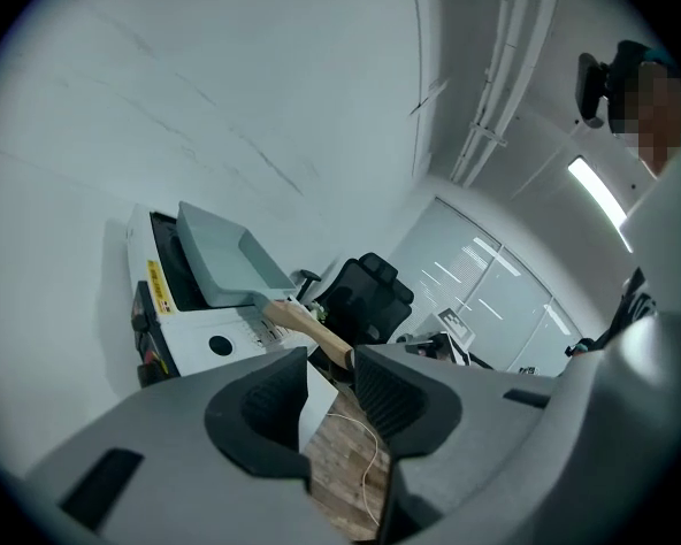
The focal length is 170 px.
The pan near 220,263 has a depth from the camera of 10.1 inches.
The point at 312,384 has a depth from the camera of 11.8 inches.
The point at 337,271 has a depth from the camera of 71.3 inches.
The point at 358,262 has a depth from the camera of 61.0 inches.
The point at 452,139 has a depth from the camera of 79.6 inches.
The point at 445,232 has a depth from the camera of 83.6 inches.
